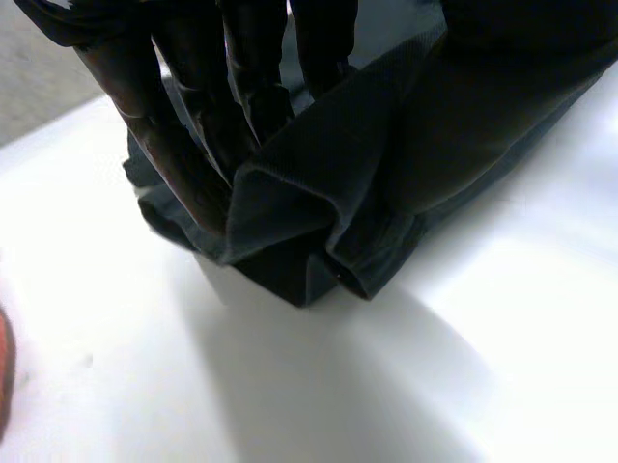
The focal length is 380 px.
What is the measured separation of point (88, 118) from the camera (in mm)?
568

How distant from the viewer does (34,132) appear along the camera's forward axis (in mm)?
595

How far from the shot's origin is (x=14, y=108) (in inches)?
23.42

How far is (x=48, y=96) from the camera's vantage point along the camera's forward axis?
0.613 m

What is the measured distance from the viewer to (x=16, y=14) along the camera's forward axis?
55.2 cm

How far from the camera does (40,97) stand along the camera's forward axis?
606 millimetres

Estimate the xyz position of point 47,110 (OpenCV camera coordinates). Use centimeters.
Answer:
(-43.2, -20.5, 61.9)

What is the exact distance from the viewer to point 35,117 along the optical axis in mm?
614

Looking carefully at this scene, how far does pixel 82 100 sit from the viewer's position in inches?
25.15

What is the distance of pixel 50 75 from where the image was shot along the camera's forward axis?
60.2 cm
